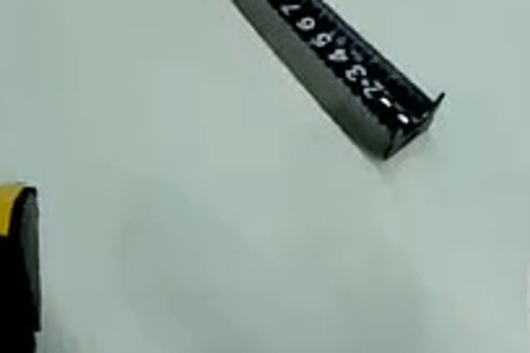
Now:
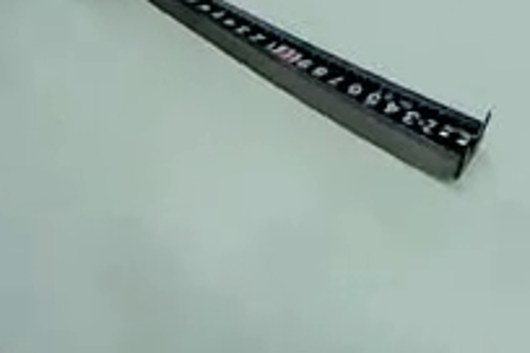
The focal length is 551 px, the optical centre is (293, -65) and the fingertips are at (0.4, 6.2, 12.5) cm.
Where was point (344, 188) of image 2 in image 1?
[260, 132]
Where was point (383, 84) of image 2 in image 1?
[339, 25]
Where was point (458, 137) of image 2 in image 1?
[400, 112]
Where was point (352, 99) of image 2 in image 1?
[299, 34]
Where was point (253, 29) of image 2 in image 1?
out of view
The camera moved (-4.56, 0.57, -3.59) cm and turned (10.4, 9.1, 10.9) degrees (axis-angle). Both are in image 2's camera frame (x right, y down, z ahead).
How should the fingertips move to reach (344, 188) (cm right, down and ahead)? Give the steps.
In image 1: (260, 132)
Lens distortion: large, but it mostly cancels out here
Without the rotation = (260, 132) rotated by (-10.4, -9.1, -10.9) degrees = (217, 270)
Disparity in x = 217 - 344 = -127 px
Pixels from centre = 217 - 293 = -76 px
Depth = (focal length * move right - pixels from centre * move ahead) / disparity = (551 * (-4.56) - (-76) * (-3.59)) / (-127) = (-2512.56 - 272.84) / (-127) = -2785.4 / (-127) = 21.9 cm
Right of the camera ≈ 2.2 cm
Down from the camera ≈ 10.9 cm
From the fingertips = (right, down, depth) - fingertips = (2.2, 10.9, 21.9) - (0.4, 6.2, 12.5) = (1.8, 4.7, 9.4) cm
Would closing now pinch that exact spot? no
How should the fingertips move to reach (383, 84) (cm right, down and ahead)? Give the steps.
In image 1: (339, 25)
Lens distortion: small
Without the rotation = (339, 25) rotated by (-10.4, -9.1, -10.9) degrees = (278, 129)
Disparity in x = 278 - 383 = -105 px
Pixels from centre = 278 - 293 = -15 px
Depth = (focal length * move right - pixels from centre * move ahead) / disparity = (551 * (-4.56) - (-15) * (-3.59)) / (-105) = (-2512.56 - 53.85) / (-105) = -2566.41 / (-105) = 24.4 cm
Right of the camera ≈ 4.1 cm
Down from the camera ≈ 6.9 cm
From the fingertips = (right, down, depth) - fingertips = (4.1, 6.9, 24.4) - (0.4, 6.2, 12.5) = (3.7, 0.7, 11.9) cm
Would closing now pinch that exact spot? no
